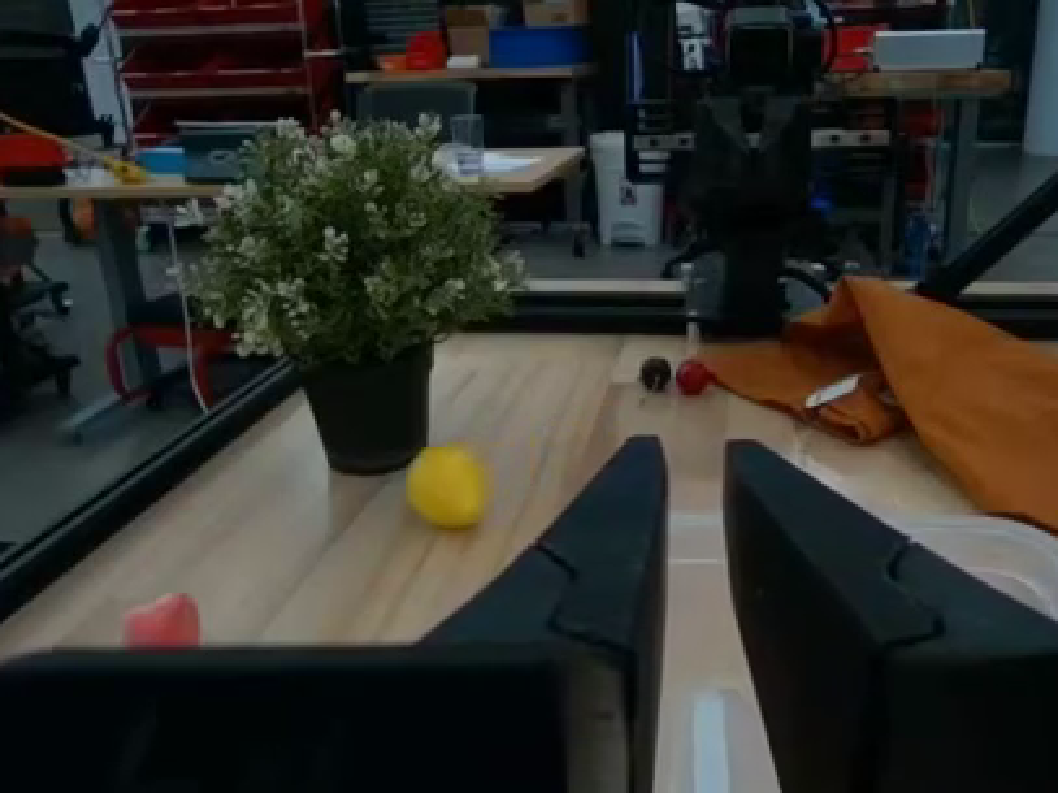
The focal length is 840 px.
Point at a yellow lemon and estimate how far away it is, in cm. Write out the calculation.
Position in the image: (448, 474)
Endpoints: (406, 486), (487, 486)
Apparent size = 487 - 406 = 81 px
Physical size ≈ 4.6 cm
Depth = focal length * physical size / apparent size = 840 * 4.6 / 81 = 47.7 cm
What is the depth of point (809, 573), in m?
0.07
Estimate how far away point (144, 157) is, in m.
2.61
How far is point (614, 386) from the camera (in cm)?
66.9
